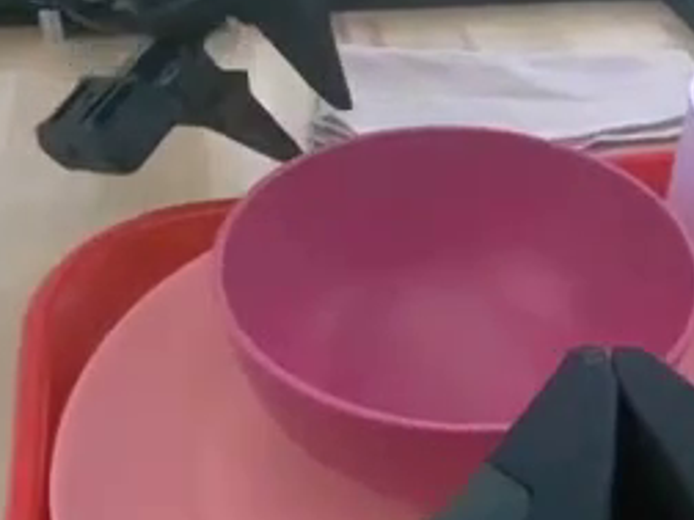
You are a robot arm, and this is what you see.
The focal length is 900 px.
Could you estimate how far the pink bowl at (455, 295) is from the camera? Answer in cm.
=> Estimated at 32.9 centimetres.
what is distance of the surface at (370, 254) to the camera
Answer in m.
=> Depth: 0.323 metres.
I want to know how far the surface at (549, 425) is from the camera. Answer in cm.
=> The camera is 7.9 centimetres from the surface at (549, 425).
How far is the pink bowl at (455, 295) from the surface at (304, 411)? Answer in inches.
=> Roughly 4.3 inches in a straight line.
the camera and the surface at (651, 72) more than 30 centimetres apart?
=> yes
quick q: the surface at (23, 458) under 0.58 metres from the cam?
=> yes
